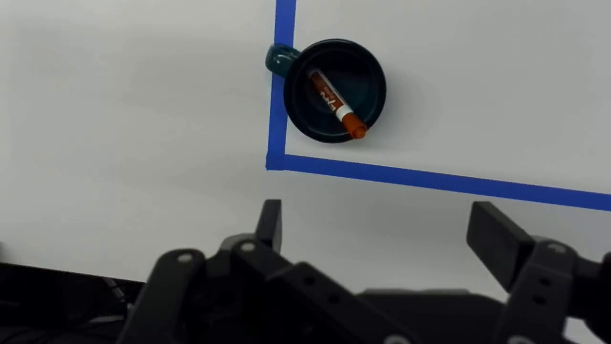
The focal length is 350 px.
(1) What is the distance between the camera and pixel (123, 271)?
Solution: Around 23.0 inches.
(2) Give a pixel on the mug, and its distance along the optical axis in inches. Don't guess: give null if it isn't shown.
Solution: (360, 83), 16.3 inches
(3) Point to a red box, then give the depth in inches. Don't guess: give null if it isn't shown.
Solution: null
